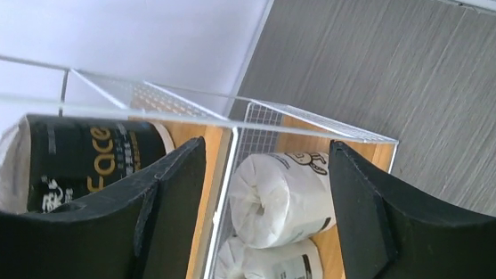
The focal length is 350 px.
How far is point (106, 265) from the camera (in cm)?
6.2
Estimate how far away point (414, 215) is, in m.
0.068
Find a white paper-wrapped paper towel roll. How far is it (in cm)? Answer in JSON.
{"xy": [280, 200], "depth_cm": 37.3}
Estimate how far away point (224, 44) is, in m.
0.639
